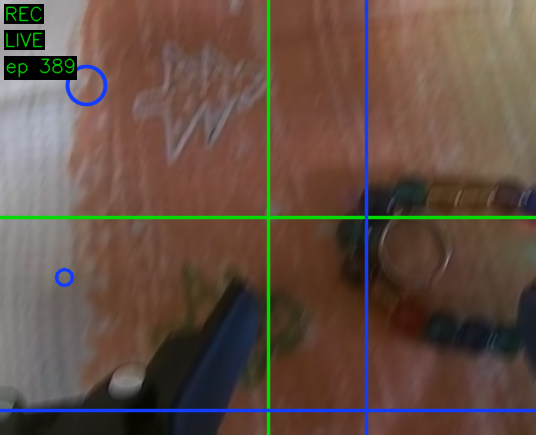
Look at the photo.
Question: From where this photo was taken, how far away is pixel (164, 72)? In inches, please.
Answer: 5.4 in.

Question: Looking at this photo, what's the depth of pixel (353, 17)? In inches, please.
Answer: 5.2 in.

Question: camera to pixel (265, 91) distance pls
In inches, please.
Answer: 5.2 in.

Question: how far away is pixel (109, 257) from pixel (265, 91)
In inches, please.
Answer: 2.5 in.

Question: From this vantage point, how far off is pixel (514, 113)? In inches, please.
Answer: 4.8 in.

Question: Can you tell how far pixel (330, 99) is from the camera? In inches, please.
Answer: 5.1 in.

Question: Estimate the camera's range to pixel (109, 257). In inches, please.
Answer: 5.0 in.

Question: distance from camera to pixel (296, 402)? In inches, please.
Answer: 4.5 in.

